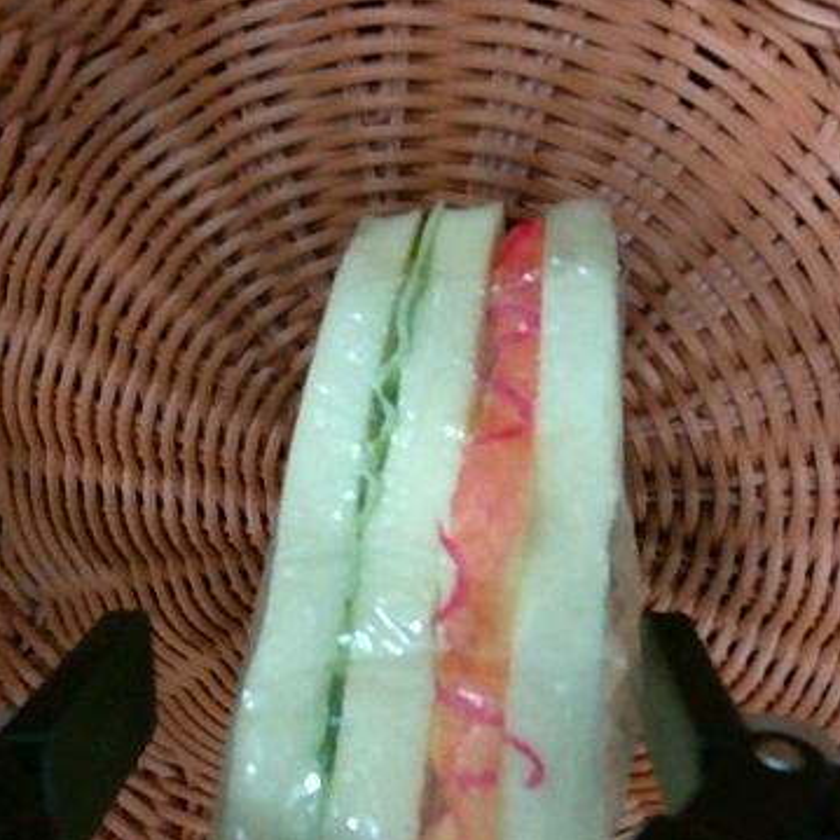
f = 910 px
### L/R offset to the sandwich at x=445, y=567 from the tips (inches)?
For the fingers to line up with the sandwich at x=445, y=567, the hand should shift 0.3in right.

